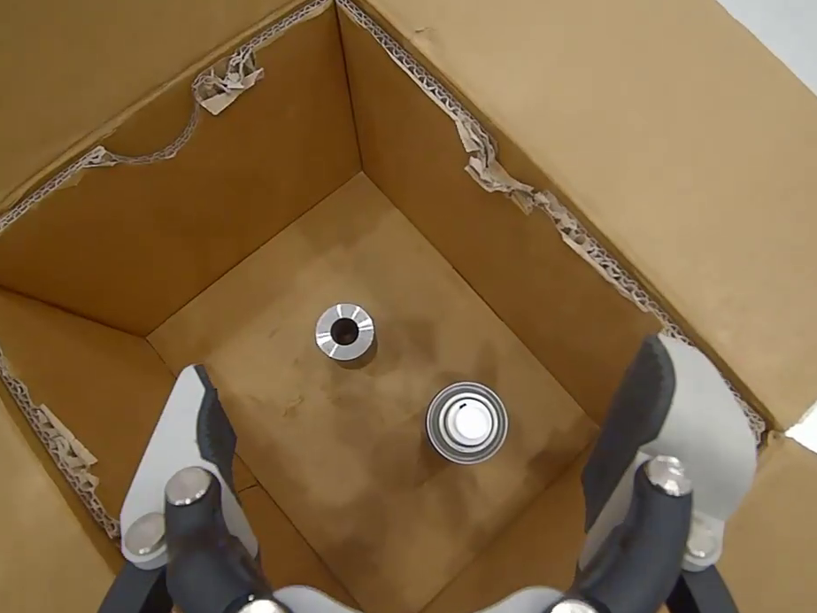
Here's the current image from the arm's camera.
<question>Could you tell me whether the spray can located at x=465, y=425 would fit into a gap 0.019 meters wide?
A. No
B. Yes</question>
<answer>A. No</answer>
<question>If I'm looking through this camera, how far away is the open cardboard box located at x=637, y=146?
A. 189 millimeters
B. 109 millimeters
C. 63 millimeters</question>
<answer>A. 189 millimeters</answer>
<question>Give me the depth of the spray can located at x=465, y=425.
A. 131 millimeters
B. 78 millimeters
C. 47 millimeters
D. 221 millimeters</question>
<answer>D. 221 millimeters</answer>
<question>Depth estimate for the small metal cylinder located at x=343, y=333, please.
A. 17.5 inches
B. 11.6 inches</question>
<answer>B. 11.6 inches</answer>
